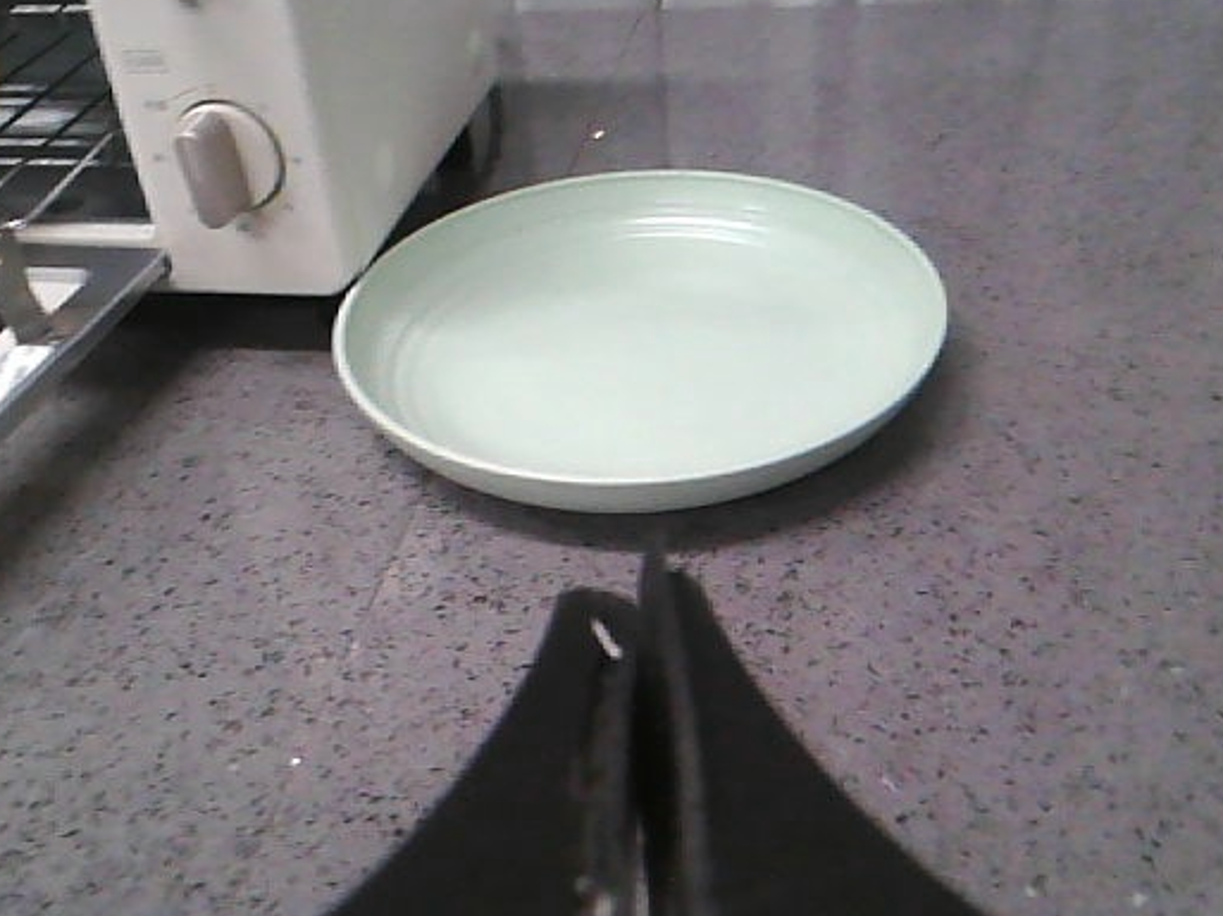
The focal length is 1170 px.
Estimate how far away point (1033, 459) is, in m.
0.34
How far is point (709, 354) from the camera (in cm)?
39.3
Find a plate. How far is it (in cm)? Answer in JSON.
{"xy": [630, 339], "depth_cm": 40.5}
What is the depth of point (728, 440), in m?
0.35
